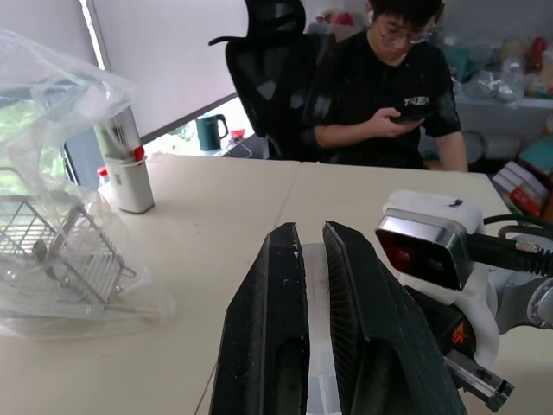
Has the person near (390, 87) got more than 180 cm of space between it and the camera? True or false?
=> false
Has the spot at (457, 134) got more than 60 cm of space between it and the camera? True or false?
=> true
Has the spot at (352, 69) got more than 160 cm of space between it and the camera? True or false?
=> false
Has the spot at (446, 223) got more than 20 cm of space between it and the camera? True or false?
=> false
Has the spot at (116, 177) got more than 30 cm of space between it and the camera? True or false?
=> true
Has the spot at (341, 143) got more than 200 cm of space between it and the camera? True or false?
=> false
